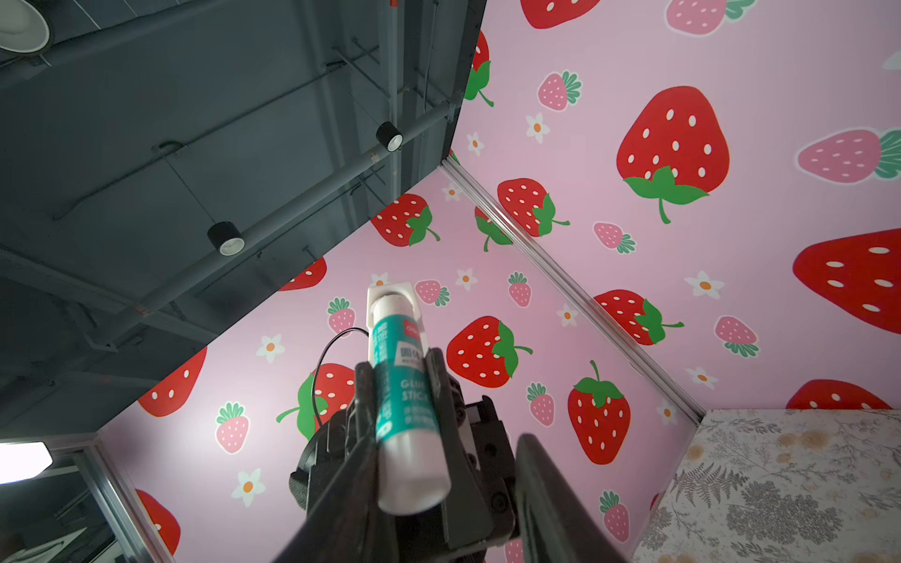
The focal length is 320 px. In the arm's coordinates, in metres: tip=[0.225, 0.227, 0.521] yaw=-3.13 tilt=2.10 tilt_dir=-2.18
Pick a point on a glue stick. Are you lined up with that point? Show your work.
Glue stick: pixel (414, 479)
Spot straight below the gripper: (447, 456)
Gap right in the picture ≈ -0.009 m
Gap up in the picture ≈ -0.011 m
Picture right, in the arm's axes = (cos(yaw), sin(yaw)) = (cos(-3.13), sin(-3.13)) = (-1.000, -0.012)
Picture up, in the arm's axes = (-sin(yaw), cos(yaw)) = (0.012, -1.000)
Move = gap right * picture right + gap up * picture up = -0.009 * (-1.000, -0.012) + (-0.011) * (0.012, -1.000) = (0.009, 0.011) m
New position = tip + move = (0.225, 0.227) + (0.009, 0.011) = (0.234, 0.238) m
Distance to move = sqrt(0.009^2 + 0.011^2) = 0.014 m
Lined up (within 0.02 m)? 0.014 < 0.02, so yes
